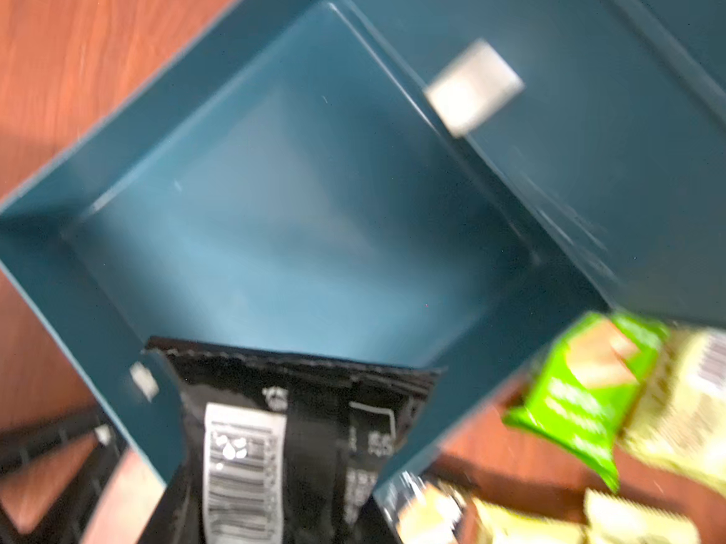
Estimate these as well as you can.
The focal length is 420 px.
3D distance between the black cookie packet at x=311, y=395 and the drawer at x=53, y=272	17.7 centimetres
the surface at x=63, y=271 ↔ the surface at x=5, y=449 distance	8.3 centimetres
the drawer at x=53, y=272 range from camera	18.0 centimetres
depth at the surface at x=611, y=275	15.9 centimetres
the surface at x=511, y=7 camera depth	10.5 centimetres
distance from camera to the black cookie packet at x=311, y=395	7.7 centimetres
